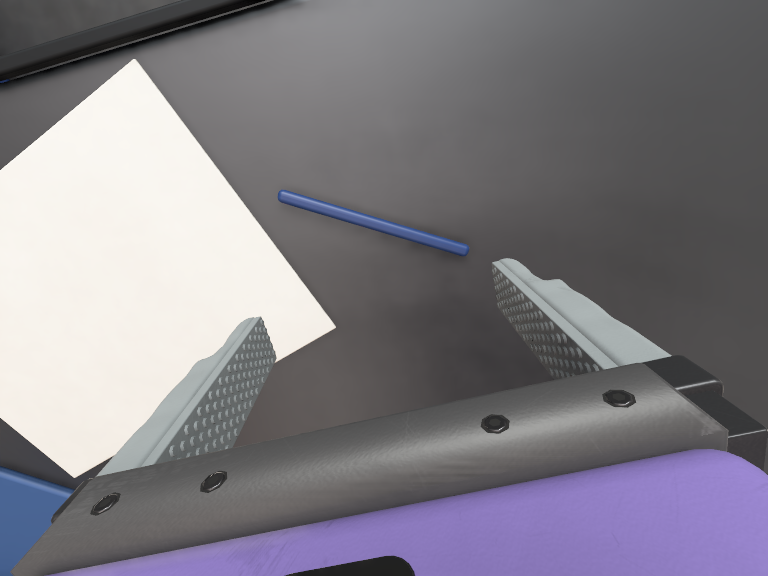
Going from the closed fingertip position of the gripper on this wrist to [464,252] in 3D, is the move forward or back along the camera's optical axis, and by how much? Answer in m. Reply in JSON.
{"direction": "forward", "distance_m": 0.169}

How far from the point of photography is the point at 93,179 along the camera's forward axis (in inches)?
13.21

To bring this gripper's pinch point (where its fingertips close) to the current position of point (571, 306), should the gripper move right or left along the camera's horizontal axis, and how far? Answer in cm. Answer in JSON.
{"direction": "right", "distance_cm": 6.0}

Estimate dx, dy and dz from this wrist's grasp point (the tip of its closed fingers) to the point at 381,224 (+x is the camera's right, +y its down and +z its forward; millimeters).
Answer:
(0, -68, 159)

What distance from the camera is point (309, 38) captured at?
0.987 feet

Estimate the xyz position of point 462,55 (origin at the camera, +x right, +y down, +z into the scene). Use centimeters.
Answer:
(6.2, -18.4, 30.6)

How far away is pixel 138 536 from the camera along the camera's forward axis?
0.061 metres

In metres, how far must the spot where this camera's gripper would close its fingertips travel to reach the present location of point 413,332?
0.215

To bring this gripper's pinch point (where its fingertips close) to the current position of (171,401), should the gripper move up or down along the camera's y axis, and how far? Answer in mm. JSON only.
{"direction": "down", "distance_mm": 25}

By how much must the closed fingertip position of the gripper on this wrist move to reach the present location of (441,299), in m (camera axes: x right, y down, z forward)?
(0.059, 0.000, 0.197)

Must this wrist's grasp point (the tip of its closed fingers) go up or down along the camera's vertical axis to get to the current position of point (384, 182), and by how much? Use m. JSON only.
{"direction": "up", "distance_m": 0.105}

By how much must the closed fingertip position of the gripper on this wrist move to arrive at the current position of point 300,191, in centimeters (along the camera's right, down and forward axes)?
(-7.2, -9.7, 15.8)

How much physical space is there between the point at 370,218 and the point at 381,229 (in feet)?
0.045

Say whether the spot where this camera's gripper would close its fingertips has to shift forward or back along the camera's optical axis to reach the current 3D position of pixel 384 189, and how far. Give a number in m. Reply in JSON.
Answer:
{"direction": "forward", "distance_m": 0.158}

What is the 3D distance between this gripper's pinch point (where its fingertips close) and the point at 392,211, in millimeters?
184

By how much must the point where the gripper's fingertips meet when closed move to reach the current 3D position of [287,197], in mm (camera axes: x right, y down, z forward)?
(-82, -90, 150)

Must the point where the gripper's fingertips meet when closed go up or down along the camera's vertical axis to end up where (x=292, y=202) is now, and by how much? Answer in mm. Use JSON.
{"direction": "up", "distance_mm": 86}

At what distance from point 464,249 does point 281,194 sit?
0.170 metres

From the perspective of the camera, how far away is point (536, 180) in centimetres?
34.1
